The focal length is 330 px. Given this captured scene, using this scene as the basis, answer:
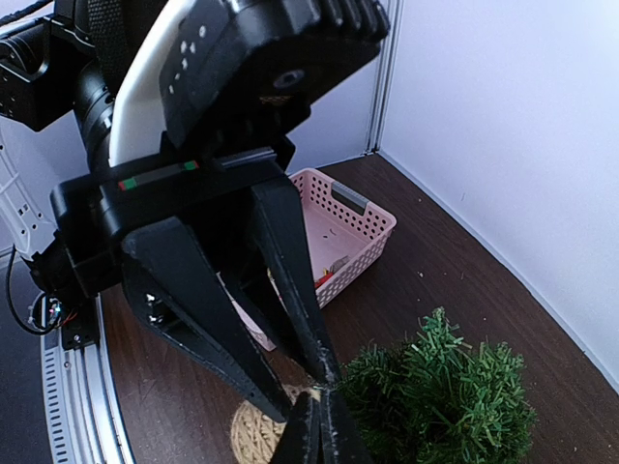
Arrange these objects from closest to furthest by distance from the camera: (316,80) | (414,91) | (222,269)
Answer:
(316,80), (222,269), (414,91)

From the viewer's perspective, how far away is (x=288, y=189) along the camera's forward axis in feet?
0.40

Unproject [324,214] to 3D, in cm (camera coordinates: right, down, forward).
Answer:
(2.0, -3.0, 63.9)

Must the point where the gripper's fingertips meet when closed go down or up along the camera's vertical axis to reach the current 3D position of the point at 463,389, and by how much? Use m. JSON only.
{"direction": "down", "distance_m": 0.037}

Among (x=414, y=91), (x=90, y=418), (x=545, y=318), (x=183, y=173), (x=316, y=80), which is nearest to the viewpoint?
(x=316, y=80)

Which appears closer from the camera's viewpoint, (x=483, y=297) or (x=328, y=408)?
(x=328, y=408)

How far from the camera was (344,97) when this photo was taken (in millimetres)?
747

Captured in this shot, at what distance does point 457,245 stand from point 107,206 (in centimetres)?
63.2

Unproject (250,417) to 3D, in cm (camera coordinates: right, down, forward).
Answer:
(-3.0, 8.7, 13.4)

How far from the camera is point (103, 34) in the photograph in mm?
98

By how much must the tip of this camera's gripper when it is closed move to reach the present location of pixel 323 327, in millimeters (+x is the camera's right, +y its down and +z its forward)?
(2, -19, 23)

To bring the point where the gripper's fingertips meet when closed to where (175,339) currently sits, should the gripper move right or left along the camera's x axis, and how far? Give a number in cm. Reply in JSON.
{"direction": "left", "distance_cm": 5.7}

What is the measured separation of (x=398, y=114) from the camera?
767mm

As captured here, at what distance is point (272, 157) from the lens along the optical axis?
136 mm

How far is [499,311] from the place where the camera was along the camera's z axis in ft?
1.64

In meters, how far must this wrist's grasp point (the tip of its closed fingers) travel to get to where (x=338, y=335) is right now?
0.39

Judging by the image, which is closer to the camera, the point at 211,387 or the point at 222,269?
the point at 222,269

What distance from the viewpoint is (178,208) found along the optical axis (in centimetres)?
9.7

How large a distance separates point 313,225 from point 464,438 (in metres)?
0.51

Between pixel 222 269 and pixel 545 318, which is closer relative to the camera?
pixel 222 269

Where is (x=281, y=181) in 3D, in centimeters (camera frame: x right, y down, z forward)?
(-1.2, -1.8, 12.3)

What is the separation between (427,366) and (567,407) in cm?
44.8

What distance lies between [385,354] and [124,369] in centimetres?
38.8

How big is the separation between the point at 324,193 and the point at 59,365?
556 millimetres

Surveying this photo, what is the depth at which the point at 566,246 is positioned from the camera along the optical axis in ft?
1.54

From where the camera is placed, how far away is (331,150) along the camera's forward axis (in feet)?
2.70

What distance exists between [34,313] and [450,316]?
725 mm
